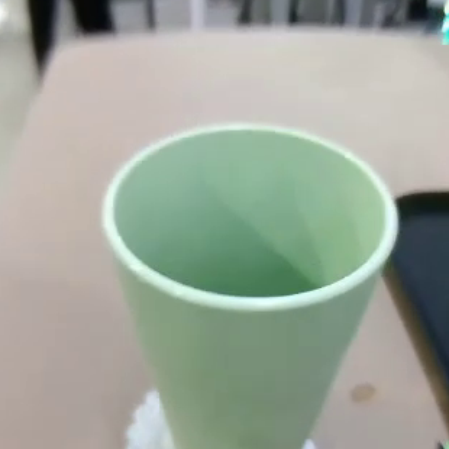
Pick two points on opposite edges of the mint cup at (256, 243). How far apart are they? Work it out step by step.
Physical size ≈ 11.5 cm
Endpoints: (220, 126), (313, 424)
Apparent size = √((313 - 220)² + (424 - 126)²) = 312 px
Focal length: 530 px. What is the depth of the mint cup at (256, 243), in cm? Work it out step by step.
Distance = focal length × physical size / apparent size = 530 × 11.5 / 312 = 19.5 cm
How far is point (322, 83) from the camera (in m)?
0.56
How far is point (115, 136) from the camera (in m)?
0.47
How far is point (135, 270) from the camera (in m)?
0.13
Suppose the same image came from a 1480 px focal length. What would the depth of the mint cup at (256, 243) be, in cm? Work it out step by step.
Distance = focal length × physical size / apparent size = 1480 × 11.5 / 312 = 54.6 cm
